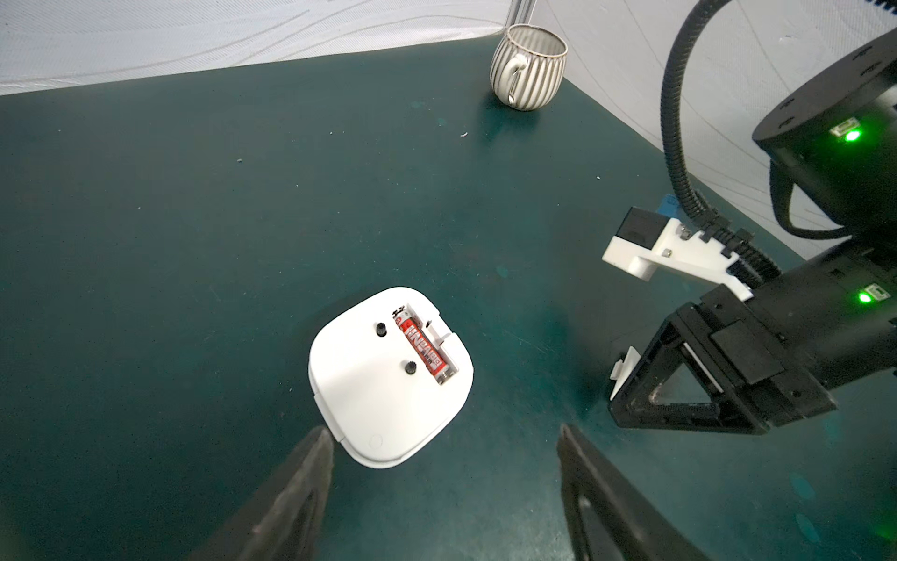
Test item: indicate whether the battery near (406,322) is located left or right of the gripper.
left
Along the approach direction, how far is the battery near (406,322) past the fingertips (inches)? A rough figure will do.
4
